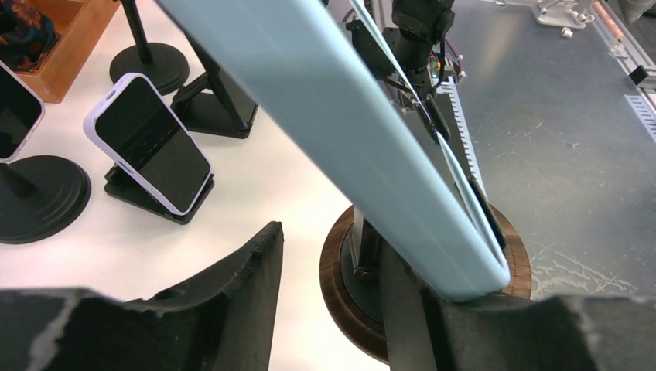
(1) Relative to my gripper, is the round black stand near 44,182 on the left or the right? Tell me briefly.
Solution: Should be left.
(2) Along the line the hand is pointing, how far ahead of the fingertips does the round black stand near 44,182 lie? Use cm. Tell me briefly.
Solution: Looks like 17.2 centimetres.
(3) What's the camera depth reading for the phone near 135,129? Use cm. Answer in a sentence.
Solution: It's about 30.2 centimetres away.
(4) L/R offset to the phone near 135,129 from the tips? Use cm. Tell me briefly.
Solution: Looks like 17.7 centimetres left.
